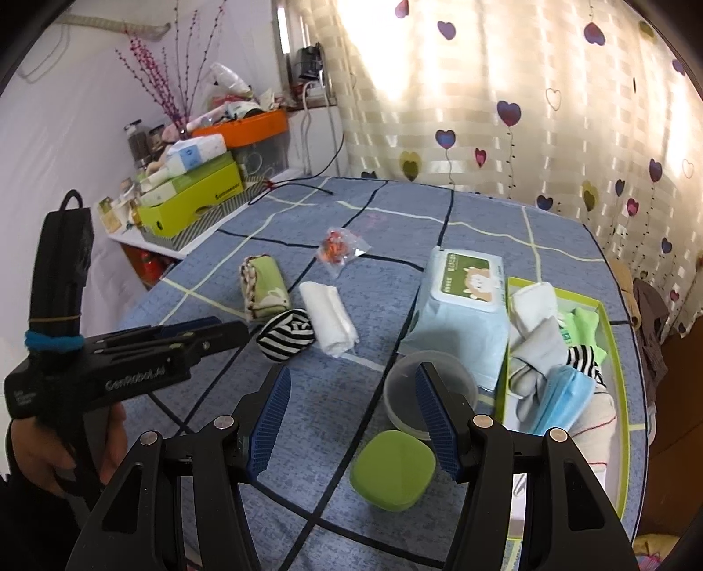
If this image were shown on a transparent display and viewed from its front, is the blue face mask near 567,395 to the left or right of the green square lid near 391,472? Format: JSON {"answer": "right"}
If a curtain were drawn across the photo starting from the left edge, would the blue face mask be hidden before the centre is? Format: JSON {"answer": "no"}
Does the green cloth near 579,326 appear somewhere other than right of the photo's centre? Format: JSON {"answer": "no"}
